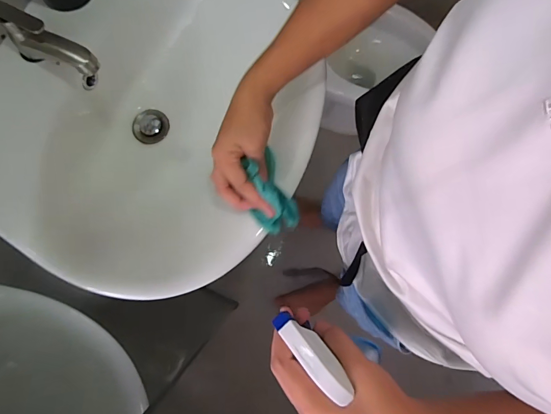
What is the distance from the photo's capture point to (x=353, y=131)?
1.39 m

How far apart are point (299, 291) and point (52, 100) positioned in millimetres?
932

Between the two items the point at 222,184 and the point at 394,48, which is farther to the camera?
the point at 394,48

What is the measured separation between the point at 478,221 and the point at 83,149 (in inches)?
21.32

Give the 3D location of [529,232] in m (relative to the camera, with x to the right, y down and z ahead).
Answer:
(0.127, 0.012, 0.184)

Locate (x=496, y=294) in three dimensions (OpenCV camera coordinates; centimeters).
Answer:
(11.9, 4.6, 20.2)

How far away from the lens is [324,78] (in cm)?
49.2

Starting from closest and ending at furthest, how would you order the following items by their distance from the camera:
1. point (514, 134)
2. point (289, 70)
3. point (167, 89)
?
point (514, 134) < point (289, 70) < point (167, 89)

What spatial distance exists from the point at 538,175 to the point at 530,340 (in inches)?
3.34

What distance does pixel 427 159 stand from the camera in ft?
0.76

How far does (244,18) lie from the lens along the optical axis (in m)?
0.55

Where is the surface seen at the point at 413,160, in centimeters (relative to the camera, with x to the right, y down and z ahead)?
(9.4, -3.2, 24.6)

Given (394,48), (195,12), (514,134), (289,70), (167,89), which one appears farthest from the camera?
(394,48)

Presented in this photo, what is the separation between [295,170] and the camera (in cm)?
47.1

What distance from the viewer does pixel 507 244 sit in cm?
19.3

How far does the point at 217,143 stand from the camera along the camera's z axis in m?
0.41

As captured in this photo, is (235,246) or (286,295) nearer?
(235,246)

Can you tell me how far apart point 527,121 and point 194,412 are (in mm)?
1734

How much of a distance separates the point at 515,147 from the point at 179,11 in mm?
512

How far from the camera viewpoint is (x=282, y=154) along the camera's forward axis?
18.77 inches

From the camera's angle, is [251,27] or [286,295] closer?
[251,27]

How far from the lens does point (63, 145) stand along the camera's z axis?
53.3 centimetres

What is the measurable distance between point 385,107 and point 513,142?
7.90 inches
